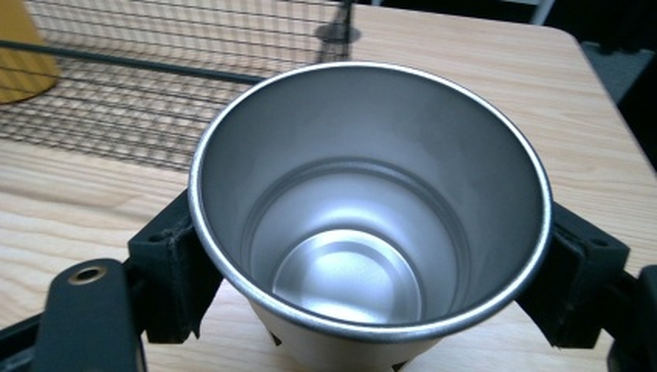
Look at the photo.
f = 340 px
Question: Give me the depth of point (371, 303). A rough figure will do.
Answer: 11 cm, roughly.

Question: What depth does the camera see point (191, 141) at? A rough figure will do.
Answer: Depth: 24 cm.

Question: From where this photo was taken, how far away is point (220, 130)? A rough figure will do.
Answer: Around 7 cm.

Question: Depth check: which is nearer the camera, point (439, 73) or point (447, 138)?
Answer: It's point (447, 138).

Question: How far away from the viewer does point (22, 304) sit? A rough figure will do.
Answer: 16 cm from the camera.

